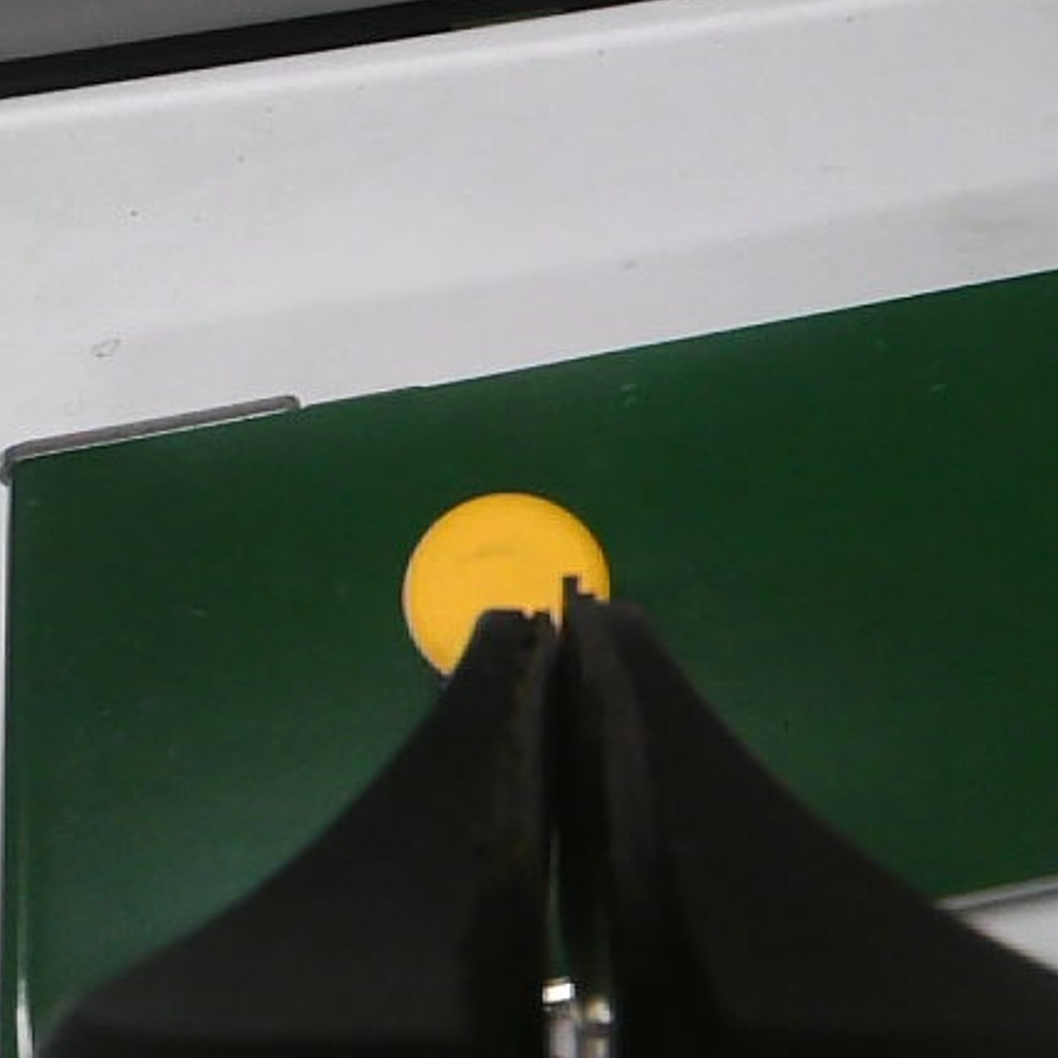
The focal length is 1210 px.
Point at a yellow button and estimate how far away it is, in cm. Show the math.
Location: (504, 551)
Endpoints: (405, 612), (584, 527)
Span in pixels = √((584 - 405)² + (612 - 527)²) = 198 px
Physical span ≈ 4.6 cm
Depth = focal length × physical span / span in pixels = 1210 × 4.6 / 198 = 28.1 cm
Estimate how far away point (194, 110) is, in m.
0.455
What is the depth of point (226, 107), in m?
0.455
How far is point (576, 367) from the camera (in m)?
0.323
